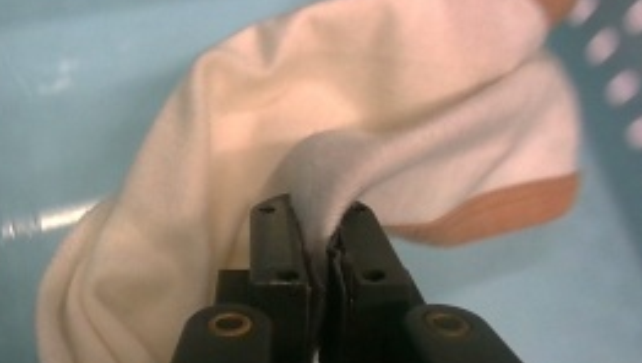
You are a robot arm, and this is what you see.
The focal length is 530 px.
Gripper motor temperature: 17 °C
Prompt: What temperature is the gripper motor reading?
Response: 17 °C

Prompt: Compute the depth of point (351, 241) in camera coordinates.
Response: 9.3 centimetres

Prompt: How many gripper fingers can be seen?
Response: There are two gripper fingers.

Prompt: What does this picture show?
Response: A black gripper is pinching a fold of cream cloth with a brownish-orange edge, inside a light blue container with holes in its side.

